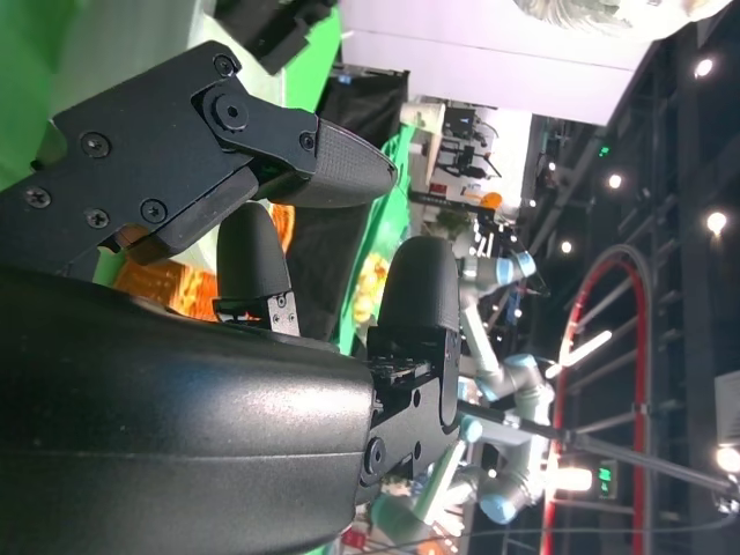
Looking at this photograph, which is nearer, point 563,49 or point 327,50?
point 327,50

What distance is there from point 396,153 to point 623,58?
1.57 meters

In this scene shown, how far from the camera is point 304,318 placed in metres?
0.96

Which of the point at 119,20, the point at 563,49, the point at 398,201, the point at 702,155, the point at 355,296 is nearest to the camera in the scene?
the point at 119,20

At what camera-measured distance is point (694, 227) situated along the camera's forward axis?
10.746 feet

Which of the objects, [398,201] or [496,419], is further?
[398,201]

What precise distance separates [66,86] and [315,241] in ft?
2.37

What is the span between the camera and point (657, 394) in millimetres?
3317

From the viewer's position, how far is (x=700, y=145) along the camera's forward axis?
334.6cm

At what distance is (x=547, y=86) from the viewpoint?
2.30 metres

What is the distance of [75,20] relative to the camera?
0.32 meters

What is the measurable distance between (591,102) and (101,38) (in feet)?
8.26

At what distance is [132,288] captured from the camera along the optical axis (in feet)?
1.26

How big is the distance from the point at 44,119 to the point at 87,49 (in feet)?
0.19

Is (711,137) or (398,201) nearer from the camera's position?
(398,201)

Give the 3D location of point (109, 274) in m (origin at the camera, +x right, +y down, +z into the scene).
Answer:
(-0.234, -0.002, 0.392)

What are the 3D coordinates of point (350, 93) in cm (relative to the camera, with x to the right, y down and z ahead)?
(-6.2, -47.3, 115.5)

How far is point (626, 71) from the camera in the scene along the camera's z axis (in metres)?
2.11

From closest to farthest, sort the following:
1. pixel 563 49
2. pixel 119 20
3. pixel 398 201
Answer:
pixel 119 20
pixel 398 201
pixel 563 49

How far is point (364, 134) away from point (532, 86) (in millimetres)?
1591

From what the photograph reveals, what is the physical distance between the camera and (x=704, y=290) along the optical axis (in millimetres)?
3042

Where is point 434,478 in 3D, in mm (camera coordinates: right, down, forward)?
(184, 628, 1392)

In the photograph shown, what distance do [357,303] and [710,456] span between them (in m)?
2.75
